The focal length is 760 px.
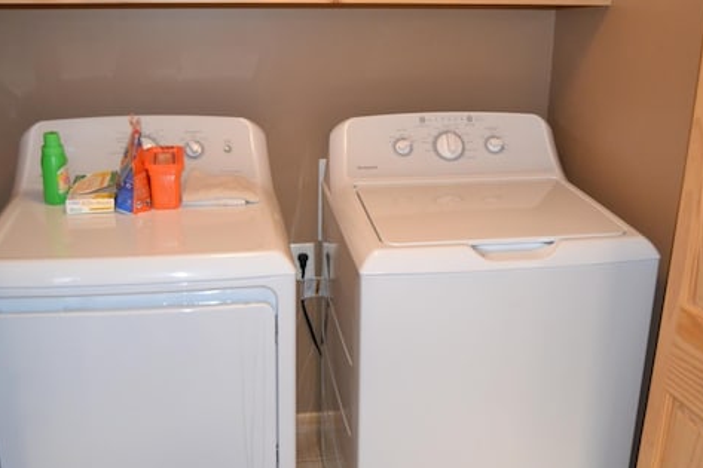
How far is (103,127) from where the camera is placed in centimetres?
186

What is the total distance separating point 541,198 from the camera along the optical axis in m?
1.82

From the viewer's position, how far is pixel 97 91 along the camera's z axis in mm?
1996

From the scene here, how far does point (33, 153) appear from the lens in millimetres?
1836

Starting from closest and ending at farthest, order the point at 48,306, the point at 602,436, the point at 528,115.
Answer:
the point at 48,306 → the point at 602,436 → the point at 528,115

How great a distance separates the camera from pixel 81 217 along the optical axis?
163 centimetres

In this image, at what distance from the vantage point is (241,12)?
1992 millimetres

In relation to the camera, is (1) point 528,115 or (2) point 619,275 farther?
(1) point 528,115

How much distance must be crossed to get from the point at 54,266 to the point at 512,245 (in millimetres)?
880

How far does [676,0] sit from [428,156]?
67 cm

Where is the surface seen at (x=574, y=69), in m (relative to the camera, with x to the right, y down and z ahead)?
(0.60, -0.44, 2.04)

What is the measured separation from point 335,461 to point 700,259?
4.03ft

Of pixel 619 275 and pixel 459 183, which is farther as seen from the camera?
pixel 459 183

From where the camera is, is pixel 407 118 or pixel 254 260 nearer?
pixel 254 260

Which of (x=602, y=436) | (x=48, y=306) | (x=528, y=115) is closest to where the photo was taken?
(x=48, y=306)

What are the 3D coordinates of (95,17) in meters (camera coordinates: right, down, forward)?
(-0.66, -0.56, 1.94)

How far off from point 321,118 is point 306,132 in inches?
2.3

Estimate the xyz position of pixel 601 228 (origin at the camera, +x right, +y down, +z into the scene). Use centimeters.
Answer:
(52, -1, 159)

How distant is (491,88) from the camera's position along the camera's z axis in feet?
7.17

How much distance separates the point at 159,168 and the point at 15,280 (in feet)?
1.32

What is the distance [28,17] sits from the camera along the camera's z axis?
1.91 m

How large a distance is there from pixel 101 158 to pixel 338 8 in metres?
0.74

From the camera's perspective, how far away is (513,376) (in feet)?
5.12
